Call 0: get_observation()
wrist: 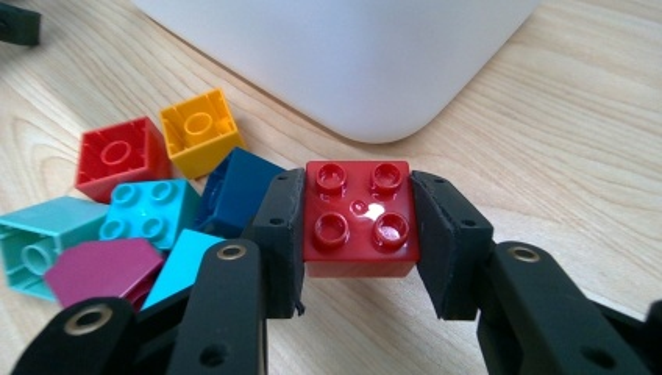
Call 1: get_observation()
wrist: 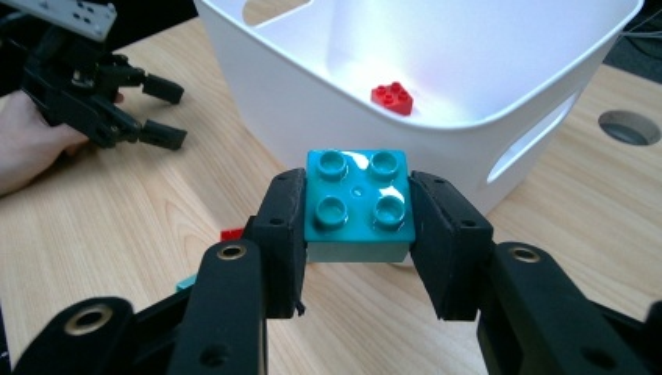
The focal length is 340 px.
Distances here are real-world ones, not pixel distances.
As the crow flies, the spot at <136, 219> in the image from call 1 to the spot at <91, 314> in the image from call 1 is 27.7 cm.
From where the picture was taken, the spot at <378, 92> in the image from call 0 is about 12.3 cm away.
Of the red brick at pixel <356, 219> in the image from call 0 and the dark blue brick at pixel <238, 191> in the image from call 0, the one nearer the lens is the red brick.
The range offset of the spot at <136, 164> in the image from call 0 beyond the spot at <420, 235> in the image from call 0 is 5.5 cm.
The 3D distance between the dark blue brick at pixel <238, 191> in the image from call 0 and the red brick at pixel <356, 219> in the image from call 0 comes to 4.9 cm.
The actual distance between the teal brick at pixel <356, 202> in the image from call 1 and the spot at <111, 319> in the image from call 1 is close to 6.9 cm.
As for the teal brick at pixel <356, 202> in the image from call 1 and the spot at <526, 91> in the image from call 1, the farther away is the spot at <526, 91> in the image from call 1.
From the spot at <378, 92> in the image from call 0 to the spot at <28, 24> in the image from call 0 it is 24.9 cm.
